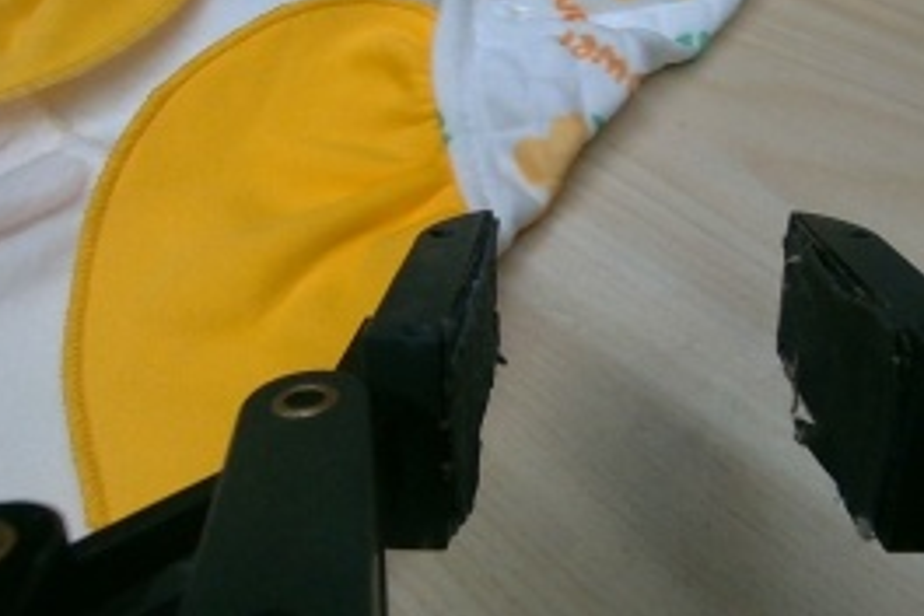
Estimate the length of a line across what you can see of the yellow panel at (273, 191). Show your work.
Real span ≈ 11.1 cm
Edge pixels: (71, 435), (427, 8)
Span in pixels = sqrt((427 - 71)^2 + (435 - 8)^2) = 556 px
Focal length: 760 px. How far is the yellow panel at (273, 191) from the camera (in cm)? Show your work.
Depth = focal length * real span / span in pixels = 760 * 11.1 / 556 = 15.2 cm
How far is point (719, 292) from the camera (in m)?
0.145
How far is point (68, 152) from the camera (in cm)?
17.1
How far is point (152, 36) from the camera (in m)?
0.188
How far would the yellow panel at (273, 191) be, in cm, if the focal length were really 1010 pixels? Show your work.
Depth = focal length * real span / span in pixels = 1010 * 11.1 / 556 = 20.2 cm
